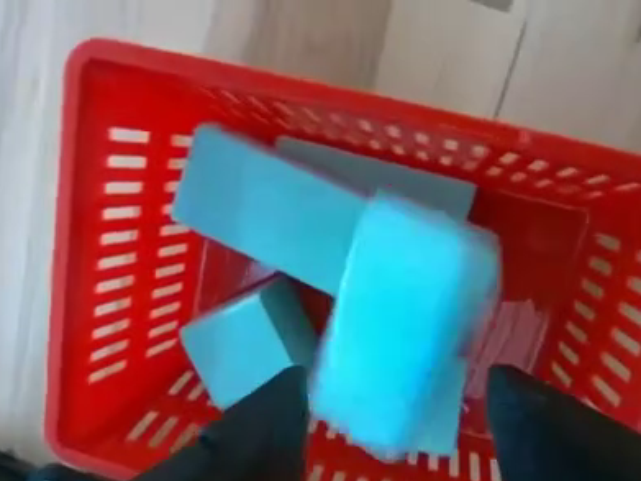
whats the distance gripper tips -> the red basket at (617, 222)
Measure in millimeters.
86

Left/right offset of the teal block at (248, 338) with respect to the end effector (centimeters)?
4.3 to the left

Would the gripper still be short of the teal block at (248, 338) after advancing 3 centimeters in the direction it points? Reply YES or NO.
YES

